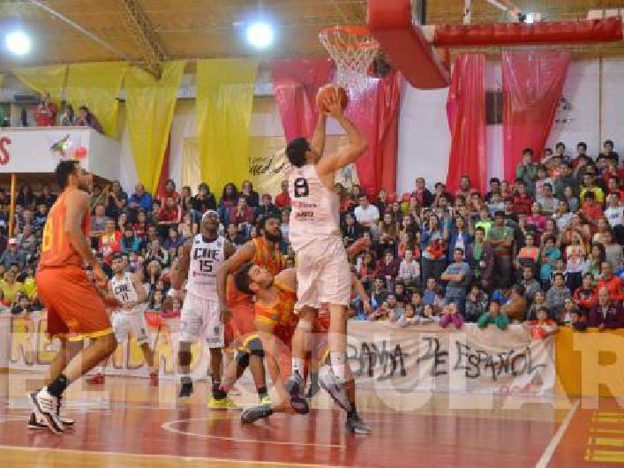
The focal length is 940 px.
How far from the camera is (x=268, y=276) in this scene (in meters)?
8.86

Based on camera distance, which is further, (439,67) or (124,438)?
(439,67)

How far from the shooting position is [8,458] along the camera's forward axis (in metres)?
5.49

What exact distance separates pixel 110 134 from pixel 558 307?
1489 cm

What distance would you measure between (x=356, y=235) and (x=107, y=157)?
9720 mm

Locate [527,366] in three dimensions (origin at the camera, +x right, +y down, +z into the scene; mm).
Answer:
(3496, 2156, 15157)

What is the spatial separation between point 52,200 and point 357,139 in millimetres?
18799

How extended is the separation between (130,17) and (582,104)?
11.5 meters

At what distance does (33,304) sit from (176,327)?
12.4 feet

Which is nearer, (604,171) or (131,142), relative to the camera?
(604,171)

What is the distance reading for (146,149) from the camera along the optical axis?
84.4 ft

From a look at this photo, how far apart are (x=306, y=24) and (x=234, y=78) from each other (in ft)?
8.75

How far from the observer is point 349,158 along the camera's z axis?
748cm

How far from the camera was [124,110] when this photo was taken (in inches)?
1042

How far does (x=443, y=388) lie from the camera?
15.4 meters

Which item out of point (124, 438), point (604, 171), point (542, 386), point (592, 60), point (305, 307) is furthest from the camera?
point (592, 60)

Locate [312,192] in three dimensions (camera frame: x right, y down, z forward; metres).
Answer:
(0.01, -0.35, 7.77)

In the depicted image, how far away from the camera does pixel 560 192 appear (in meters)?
18.8

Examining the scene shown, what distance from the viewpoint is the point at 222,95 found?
25035 millimetres

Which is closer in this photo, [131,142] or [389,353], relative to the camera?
[389,353]

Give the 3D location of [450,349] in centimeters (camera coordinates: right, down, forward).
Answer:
(228, 190, 1540)

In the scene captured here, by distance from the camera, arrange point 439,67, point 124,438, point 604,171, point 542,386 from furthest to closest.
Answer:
point 604,171, point 542,386, point 439,67, point 124,438

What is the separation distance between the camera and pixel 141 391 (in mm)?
12806
